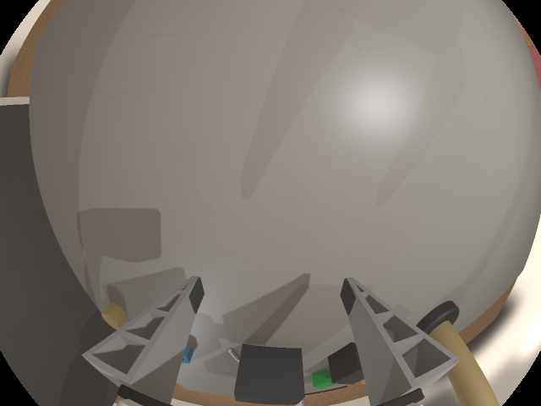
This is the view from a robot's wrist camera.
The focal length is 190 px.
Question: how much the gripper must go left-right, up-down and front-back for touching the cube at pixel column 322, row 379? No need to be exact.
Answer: 8 cm to the right, 22 cm down and 1 cm forward

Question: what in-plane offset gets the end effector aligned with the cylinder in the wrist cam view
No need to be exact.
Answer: 22 cm to the left and 11 cm down

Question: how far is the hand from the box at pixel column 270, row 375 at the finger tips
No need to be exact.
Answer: 13 cm

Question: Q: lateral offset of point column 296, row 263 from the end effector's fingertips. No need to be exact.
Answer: 2 cm to the right

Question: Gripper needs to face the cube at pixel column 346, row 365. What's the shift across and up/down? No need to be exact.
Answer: 9 cm to the right and 15 cm down

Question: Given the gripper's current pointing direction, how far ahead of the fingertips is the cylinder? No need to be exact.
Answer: 2 cm

